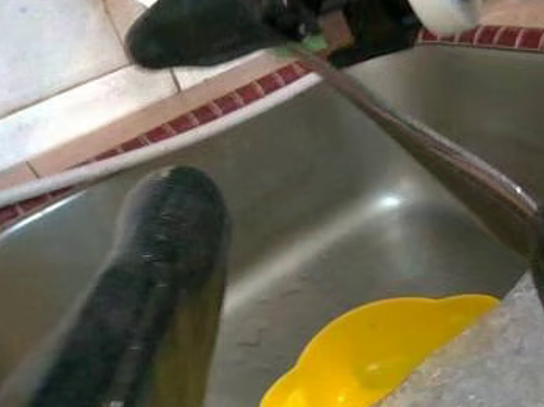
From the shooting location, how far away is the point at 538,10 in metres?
0.453

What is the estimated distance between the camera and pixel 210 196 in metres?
0.099

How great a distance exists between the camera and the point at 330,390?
0.365m

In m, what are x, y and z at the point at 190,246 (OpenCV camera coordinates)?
(-0.010, 0.006, 0.083)

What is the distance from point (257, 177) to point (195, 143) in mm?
59

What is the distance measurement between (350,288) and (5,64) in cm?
30.4

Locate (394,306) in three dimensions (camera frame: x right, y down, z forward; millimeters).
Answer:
(76, 64, 386)

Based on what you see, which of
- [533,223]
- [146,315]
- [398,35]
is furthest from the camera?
[398,35]

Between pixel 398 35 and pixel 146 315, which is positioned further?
pixel 398 35

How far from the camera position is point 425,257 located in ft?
1.580

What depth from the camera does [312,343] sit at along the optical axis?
387 millimetres

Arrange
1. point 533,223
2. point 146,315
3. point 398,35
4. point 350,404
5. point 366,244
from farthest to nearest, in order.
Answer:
point 366,244
point 350,404
point 398,35
point 533,223
point 146,315

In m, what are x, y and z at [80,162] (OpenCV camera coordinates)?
(-0.134, -0.029, 0.464)

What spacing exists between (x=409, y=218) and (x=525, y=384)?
0.411m

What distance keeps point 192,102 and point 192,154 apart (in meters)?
0.064

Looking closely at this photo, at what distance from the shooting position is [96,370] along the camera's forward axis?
61 millimetres

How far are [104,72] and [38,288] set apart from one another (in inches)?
7.17

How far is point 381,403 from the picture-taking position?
0.419 ft

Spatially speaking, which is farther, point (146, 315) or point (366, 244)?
point (366, 244)

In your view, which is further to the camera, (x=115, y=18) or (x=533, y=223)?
(x=115, y=18)

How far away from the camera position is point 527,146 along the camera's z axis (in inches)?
17.80

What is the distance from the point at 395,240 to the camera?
1.671ft

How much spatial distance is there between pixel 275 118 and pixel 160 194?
397mm
